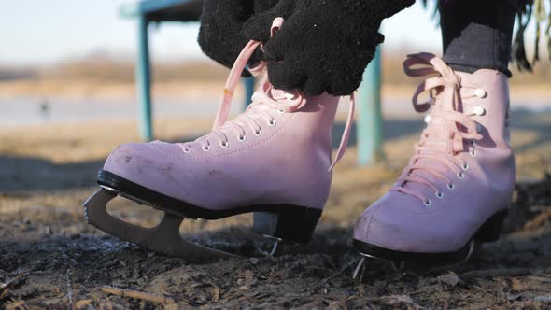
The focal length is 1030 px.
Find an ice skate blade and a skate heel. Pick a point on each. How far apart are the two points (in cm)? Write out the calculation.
Ice skate blade: at (148, 236), depth: about 105.9 cm
Skate heel: at (288, 223), depth: about 112.9 cm
Difference across the image: about 14.4 cm
Depth difference = 112.9 - 105.9 = 7.0 cm
Total distance = sqrt(difference across the image^2 + depth difference^2) = sqrt(14.4^2 + 7.0^2) = 16.0 cm
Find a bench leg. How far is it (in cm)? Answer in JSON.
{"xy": [144, 80], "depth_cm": 311.0}
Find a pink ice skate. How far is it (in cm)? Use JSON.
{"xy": [230, 170], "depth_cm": 108.9}
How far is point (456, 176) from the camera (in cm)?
112.7
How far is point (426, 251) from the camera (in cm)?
108.7
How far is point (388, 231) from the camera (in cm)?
106.6
